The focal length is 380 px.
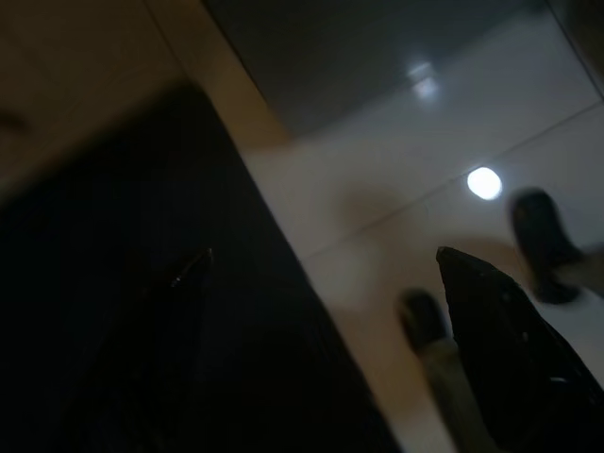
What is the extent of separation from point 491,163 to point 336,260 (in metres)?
0.291

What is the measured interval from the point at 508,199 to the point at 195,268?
1.995ft

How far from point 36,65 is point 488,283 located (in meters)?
1.074

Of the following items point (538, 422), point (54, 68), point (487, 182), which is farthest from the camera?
point (54, 68)

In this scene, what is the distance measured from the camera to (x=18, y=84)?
2.830ft

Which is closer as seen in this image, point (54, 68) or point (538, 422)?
point (538, 422)

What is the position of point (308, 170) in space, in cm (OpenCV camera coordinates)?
(1.0, -9.6, 64.2)

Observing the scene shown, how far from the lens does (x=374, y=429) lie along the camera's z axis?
60.6 cm

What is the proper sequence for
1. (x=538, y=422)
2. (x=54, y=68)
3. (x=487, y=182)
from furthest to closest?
(x=54, y=68)
(x=487, y=182)
(x=538, y=422)

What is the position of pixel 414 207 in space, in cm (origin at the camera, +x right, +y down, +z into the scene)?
(18.3, -3.3, 61.8)

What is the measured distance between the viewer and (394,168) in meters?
0.622

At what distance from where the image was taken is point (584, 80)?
1.868 feet

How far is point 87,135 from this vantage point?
2.754ft

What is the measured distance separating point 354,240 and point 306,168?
0.145 metres

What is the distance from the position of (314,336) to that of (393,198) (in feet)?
0.857

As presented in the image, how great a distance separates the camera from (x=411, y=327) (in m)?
0.537

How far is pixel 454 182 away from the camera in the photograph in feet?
1.992

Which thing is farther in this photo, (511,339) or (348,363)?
(348,363)

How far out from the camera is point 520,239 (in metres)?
0.576

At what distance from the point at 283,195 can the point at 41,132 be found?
24.47 inches

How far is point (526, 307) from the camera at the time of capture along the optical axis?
80 mm

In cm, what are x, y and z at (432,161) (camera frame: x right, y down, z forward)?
(21.1, -10.6, 61.3)

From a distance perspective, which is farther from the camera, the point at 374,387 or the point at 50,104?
the point at 50,104
